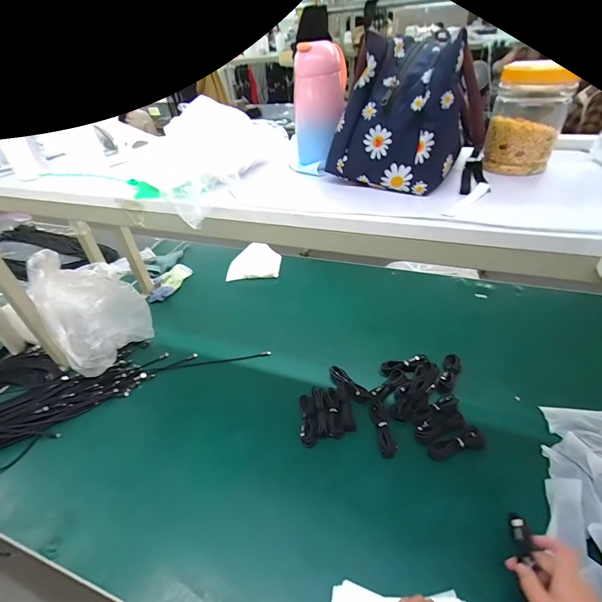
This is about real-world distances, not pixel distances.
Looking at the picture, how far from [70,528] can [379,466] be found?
57.6 cm

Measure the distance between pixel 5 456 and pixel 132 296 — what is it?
414 millimetres

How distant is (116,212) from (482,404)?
78.1 centimetres

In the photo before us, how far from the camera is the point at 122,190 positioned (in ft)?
1.644

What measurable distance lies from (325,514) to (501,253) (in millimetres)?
528

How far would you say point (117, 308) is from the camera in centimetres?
82.8

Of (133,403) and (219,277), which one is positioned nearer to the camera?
(133,403)

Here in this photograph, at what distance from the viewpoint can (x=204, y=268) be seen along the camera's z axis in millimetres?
1220

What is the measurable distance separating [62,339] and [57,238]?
3.251ft

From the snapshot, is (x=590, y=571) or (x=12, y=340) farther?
(x=12, y=340)

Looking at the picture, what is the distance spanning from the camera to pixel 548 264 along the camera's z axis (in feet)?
1.166

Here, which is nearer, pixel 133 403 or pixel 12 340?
pixel 133 403

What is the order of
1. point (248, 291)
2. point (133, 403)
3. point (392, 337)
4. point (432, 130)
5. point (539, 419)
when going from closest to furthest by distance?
point (432, 130), point (539, 419), point (133, 403), point (392, 337), point (248, 291)

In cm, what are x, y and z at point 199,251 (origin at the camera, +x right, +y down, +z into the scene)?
(-38.8, -18.9, 128.3)

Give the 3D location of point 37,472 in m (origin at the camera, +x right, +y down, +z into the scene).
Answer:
(-0.536, 0.349, 0.683)

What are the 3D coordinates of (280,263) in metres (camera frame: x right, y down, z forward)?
(-0.071, -0.131, 1.159)

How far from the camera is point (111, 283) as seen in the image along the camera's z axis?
0.831 metres

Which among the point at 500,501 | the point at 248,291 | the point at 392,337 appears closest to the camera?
the point at 500,501

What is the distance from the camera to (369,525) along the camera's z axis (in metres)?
0.597

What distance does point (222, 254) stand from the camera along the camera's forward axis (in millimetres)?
1266

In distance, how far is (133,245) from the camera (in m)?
1.029

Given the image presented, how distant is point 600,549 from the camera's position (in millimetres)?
506

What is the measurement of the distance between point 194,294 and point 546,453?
1001mm
